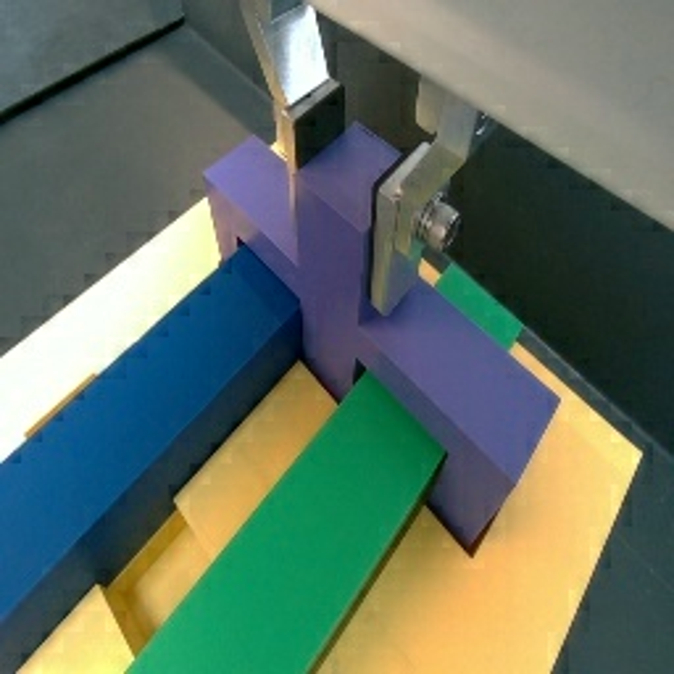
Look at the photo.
the spot at x=293, y=504 distance to camera: 5.4 inches.
Euclidean distance the spot at x=454, y=451 to the spot at x=69, y=180: 12.7 inches.
distance the spot at x=306, y=311 to the spot at x=412, y=496: 2.8 inches.
line length the spot at x=317, y=248 to the spot at x=293, y=504: 2.6 inches.
the spot at x=454, y=451 depth: 5.6 inches.
farther target (the spot at x=306, y=311, the spot at x=412, y=496): The spot at x=306, y=311.
depth offset the spot at x=69, y=180 relative to the spot at x=317, y=248: 6.8 inches.
